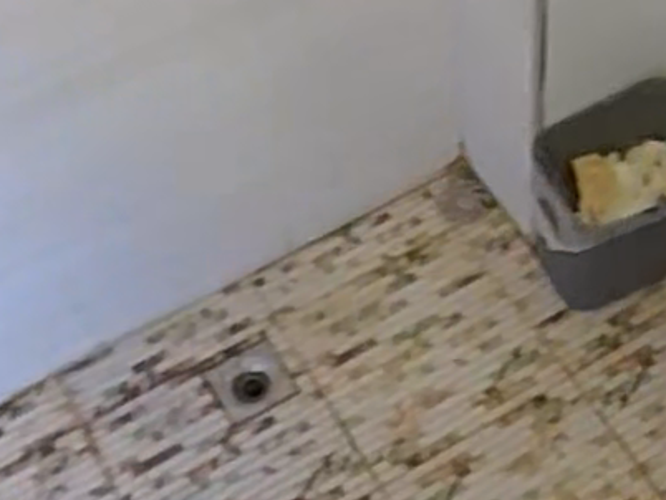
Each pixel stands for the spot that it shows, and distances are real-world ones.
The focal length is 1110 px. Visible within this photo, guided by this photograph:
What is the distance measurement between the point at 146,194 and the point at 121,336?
0.799 ft

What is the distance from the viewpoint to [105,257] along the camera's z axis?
1.502 meters

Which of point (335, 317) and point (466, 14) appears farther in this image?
point (335, 317)

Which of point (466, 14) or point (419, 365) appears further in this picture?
point (419, 365)

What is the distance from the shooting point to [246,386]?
1547mm

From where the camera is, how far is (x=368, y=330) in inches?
61.28

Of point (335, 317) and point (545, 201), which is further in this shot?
point (335, 317)

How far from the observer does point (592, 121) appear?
1390 millimetres

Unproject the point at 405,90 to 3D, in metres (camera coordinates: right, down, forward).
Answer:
(0.095, -0.205, 1.454)

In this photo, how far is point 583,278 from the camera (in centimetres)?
151.9

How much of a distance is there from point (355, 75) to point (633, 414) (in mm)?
569

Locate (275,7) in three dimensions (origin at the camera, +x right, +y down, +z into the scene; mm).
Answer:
(-63, -279, 1334)

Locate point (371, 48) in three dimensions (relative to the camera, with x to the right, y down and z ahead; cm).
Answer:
(5.0, -24.7, 140.2)

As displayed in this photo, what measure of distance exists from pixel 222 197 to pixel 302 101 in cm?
17.9

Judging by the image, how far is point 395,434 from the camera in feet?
4.799

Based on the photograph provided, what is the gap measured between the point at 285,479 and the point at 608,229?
1.744 ft

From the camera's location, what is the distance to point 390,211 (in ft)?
5.426

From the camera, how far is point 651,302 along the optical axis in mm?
1495

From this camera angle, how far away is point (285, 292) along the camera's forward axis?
5.256ft

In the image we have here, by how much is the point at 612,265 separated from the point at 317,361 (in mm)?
431

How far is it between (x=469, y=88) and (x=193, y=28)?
1.167 ft
